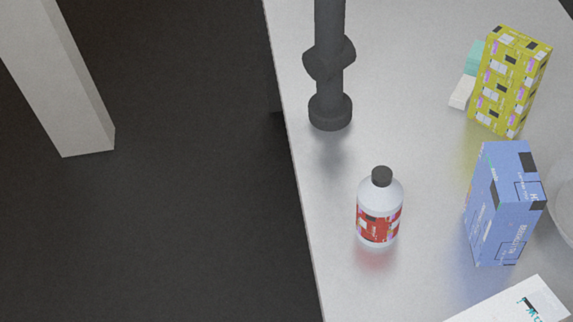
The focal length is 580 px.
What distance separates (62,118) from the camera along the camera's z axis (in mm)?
2140

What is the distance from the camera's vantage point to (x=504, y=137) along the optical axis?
100.6 centimetres

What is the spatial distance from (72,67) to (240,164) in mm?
695

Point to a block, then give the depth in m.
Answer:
[462,92], 1.053 m

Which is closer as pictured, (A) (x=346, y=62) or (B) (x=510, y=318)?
(B) (x=510, y=318)

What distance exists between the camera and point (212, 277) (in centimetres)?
193.1

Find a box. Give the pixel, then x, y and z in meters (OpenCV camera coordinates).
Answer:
[508, 80], at (0.355, -0.129, 0.922)

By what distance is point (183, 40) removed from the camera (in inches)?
106.40

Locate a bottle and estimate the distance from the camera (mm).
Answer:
[378,207], 813 mm

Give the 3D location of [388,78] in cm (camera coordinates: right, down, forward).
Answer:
(19.8, -16.0, 112.0)

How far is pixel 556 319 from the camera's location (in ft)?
2.106

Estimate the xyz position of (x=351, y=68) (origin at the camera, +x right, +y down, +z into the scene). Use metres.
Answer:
(0.129, -0.185, 1.147)

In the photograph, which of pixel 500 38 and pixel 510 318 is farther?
pixel 500 38

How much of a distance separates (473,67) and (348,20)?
0.962 ft

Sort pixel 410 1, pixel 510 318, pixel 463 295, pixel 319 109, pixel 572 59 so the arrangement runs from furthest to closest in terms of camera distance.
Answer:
pixel 410 1
pixel 572 59
pixel 319 109
pixel 463 295
pixel 510 318

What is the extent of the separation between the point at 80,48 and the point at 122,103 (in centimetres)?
46.9

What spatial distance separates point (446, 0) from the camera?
1.255 meters

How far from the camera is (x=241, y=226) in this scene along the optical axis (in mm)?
2047

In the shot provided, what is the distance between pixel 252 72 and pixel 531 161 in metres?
1.875

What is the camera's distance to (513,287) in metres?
0.669
